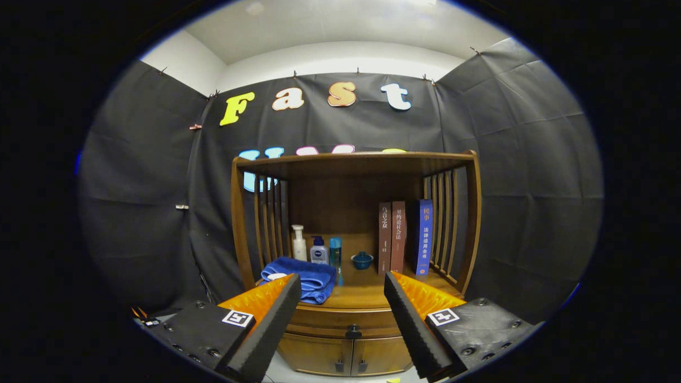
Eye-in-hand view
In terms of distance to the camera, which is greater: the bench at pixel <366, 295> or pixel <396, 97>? Pixel <396, 97> is the farther one.
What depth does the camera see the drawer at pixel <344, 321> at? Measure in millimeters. The drawer at pixel <344, 321> sits about 310 mm away.
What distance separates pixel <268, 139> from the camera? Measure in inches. The depth is 46.3 in.
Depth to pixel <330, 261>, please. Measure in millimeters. Approximately 567 mm.
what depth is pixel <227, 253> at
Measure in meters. The depth is 1.041 m.
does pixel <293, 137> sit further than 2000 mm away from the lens no
